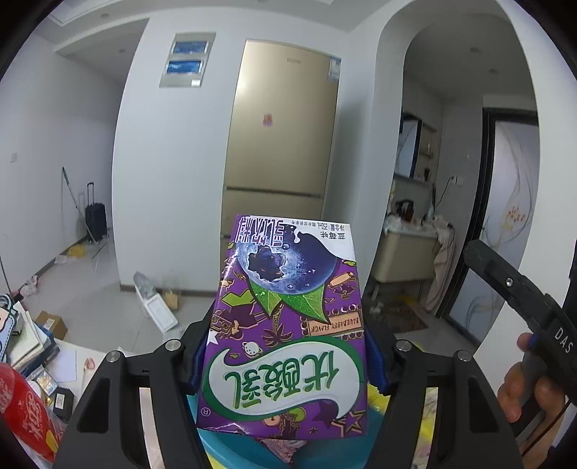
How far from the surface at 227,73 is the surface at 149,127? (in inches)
26.7 inches
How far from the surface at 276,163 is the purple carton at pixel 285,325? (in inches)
40.8 inches
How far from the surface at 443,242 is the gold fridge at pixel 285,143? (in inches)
59.2 inches
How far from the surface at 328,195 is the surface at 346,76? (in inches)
39.7 inches
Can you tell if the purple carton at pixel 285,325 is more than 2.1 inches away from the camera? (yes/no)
Yes
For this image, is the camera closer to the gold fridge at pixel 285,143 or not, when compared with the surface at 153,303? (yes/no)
Yes
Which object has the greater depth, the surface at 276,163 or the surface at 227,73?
The surface at 227,73
